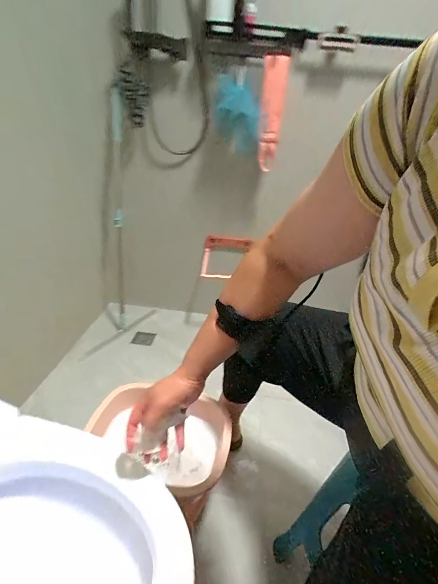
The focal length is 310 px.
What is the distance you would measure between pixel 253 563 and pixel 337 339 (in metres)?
0.600

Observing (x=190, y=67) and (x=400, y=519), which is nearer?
(x=400, y=519)

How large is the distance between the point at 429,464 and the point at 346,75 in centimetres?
145.9

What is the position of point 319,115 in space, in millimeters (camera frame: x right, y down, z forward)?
(407, -716, 1269)

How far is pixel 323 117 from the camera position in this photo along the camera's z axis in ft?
4.208

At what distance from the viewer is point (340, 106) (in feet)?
4.288

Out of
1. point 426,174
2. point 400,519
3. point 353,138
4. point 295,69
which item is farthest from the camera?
point 295,69

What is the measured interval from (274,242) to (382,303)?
0.194 meters

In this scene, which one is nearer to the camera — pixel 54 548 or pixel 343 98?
pixel 54 548

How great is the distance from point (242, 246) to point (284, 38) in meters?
0.810

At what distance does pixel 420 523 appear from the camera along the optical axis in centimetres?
39.9

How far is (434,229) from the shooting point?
219 millimetres

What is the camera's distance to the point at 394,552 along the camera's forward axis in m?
0.392

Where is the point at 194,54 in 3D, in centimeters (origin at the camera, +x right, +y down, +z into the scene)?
(-8.5, -81.3, 106.9)

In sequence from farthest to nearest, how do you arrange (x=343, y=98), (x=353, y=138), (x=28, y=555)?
(x=343, y=98) > (x=28, y=555) > (x=353, y=138)

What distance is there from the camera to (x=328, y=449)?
1.014 meters

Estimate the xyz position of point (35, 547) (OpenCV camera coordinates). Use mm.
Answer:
(-320, 445, 543)

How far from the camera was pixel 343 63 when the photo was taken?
1.208 metres

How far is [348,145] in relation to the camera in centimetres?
29.2

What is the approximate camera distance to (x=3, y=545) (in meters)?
0.530

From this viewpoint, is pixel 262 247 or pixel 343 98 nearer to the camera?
pixel 262 247

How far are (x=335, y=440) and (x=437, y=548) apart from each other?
687 millimetres

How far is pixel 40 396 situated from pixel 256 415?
745 mm
